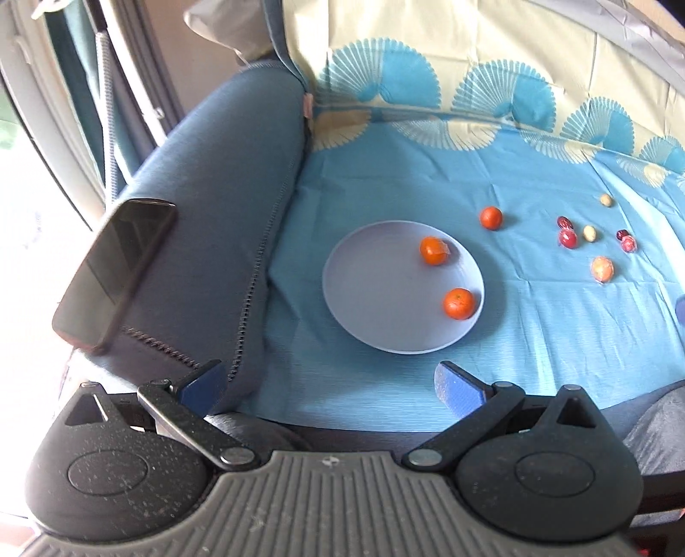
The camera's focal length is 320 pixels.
**Question:** So how far away from us is the spot at pixel (335, 231) in this picture?
**Answer:** 470 millimeters

**Question:** So how far away from us is the spot at pixel (235, 361) in this picture?
**Answer:** 300 millimeters

**Question:** So how far away from us is the spot at pixel (251, 437) in this picture?
**Answer:** 265 millimeters

**Question:** So how far away from us is the spot at pixel (267, 303) in this picture?
**Answer:** 397 millimeters

**Question:** So how far away from us is the spot at pixel (112, 498) in this picture?
**Answer:** 38 millimeters

**Question:** So how far away from us is the spot at pixel (195, 442) in this picture?
**Answer:** 63 millimeters

**Question:** From the camera, how far is the spot at pixel (323, 331)?
**Answer:** 365 millimeters

**Question:** distance the spot at pixel (112, 498) and the spot at pixel (335, 231)
**Answer:** 451 millimeters

